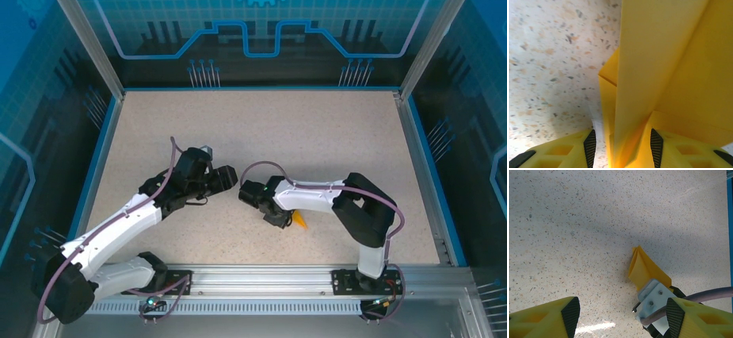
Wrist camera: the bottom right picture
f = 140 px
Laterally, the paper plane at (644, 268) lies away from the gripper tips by 42 mm right.
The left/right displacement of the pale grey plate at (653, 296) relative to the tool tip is 43 mm right.
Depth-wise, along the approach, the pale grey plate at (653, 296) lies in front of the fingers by 77 mm.
